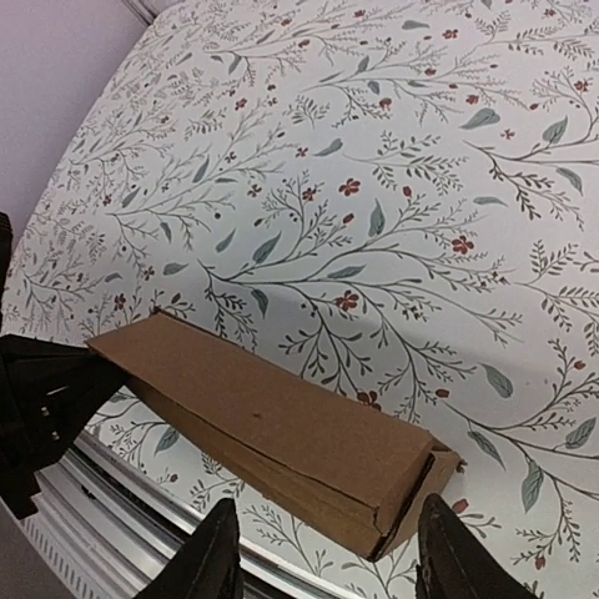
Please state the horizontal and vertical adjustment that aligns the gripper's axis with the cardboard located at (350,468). right by 0.9 centimeters, down by 2.6 centimeters
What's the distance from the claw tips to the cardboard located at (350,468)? 4.8 centimeters
